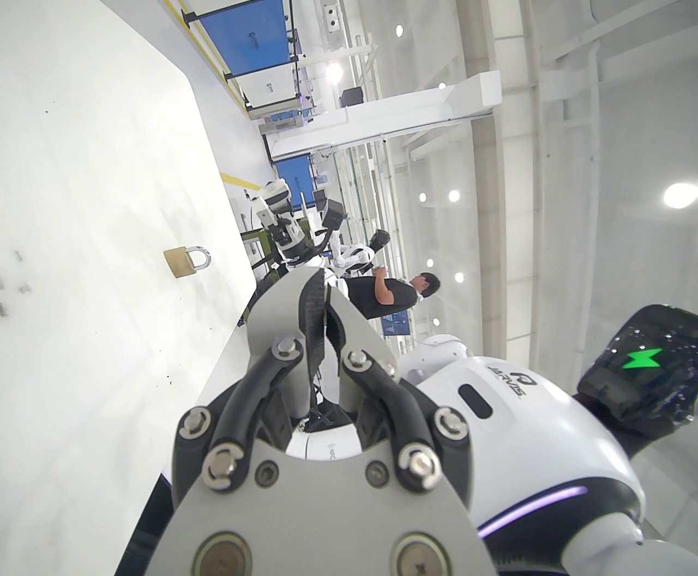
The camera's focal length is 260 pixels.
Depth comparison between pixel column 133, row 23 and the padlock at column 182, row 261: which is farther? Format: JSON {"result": "pixel column 133, row 23"}
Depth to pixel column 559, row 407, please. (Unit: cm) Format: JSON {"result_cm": 31.9}
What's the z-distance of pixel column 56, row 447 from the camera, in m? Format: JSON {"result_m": 0.177}
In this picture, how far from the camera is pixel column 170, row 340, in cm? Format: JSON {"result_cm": 35.9}
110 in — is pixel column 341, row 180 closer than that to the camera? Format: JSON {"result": false}
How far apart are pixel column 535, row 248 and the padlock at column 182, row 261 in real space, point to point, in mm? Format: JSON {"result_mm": 4172}
